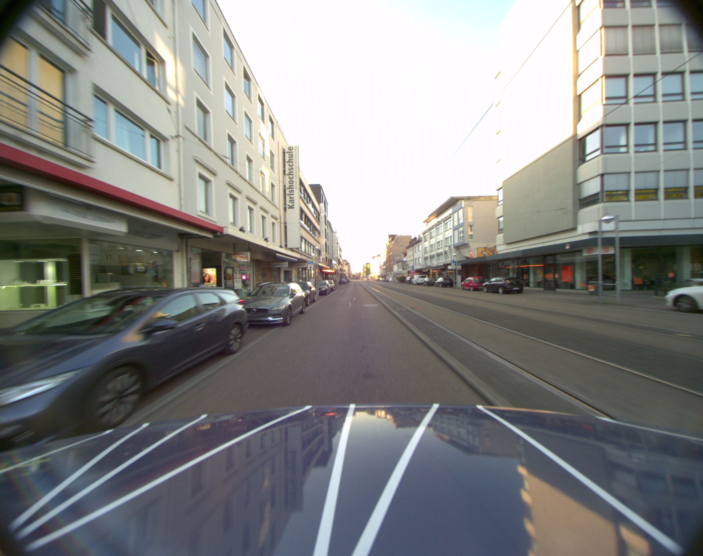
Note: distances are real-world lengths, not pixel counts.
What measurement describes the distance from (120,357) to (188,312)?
2.36 m

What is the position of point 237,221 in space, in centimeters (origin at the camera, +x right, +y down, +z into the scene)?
(-674, -348, 1447)

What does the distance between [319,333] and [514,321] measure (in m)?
6.47

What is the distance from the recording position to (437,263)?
4852 centimetres

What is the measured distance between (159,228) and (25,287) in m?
3.96

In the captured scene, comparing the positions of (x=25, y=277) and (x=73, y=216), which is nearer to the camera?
(x=73, y=216)

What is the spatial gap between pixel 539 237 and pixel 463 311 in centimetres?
1732

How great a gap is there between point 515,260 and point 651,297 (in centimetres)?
1215

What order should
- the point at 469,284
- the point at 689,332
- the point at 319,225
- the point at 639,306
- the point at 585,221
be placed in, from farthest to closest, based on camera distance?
the point at 319,225, the point at 469,284, the point at 585,221, the point at 639,306, the point at 689,332

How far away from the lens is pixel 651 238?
14.9 metres

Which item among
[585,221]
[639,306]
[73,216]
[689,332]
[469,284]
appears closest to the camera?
[73,216]

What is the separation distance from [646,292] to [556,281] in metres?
4.88

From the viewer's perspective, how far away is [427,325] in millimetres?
7938

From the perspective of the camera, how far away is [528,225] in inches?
910

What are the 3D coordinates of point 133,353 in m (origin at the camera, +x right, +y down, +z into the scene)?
(-2.61, 0.86, 2.93)

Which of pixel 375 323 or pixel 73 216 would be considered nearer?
pixel 73 216

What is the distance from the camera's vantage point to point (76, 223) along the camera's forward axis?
5103mm

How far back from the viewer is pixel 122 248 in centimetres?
721

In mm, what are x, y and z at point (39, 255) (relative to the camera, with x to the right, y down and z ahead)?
(-11472, -934, 9044)

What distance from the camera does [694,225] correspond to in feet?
52.4

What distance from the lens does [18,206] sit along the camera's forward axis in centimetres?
434

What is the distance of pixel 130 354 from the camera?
9.53 feet
